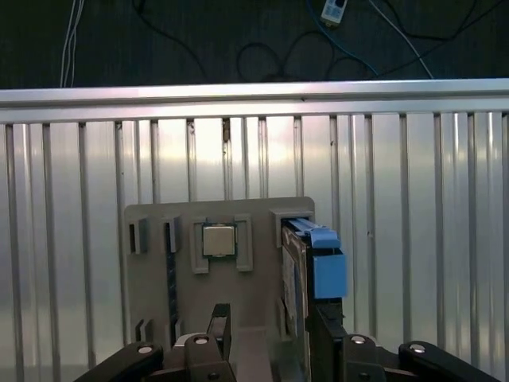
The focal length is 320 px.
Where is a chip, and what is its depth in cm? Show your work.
Position in the image: (218, 239)
Edge pixels: (203, 240), (235, 240)
Span in the image = 235 - 203 = 32 px
True span ≈ 3.3 cm
Depth = focal length * true span / span in the image = 320 * 3.3 / 32 = 33.0 cm
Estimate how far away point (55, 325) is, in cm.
35.1
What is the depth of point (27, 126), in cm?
34.6
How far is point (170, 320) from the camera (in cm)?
32.4
